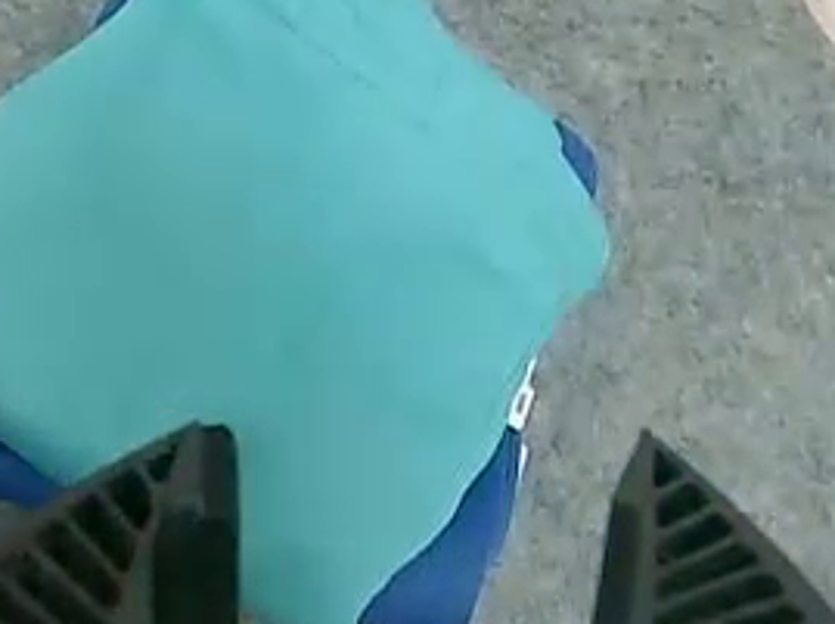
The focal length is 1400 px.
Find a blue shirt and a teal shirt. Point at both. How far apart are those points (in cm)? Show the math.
Blue shirt: pixel (439, 563), depth: about 33.3 cm
Teal shirt: pixel (243, 240), depth: about 33.2 cm
Offset in the image plane: about 9.0 cm
Depth offset = 33.3 - 33.2 = 0.1 cm
Straight-line distance = sqrt(offset in the image plane^2 + depth offset^2) = sqrt(9.0^2 + 0.1^2) = 9.0 cm
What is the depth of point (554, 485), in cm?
41.1
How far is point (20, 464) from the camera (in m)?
0.322
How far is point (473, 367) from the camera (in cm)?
33.7
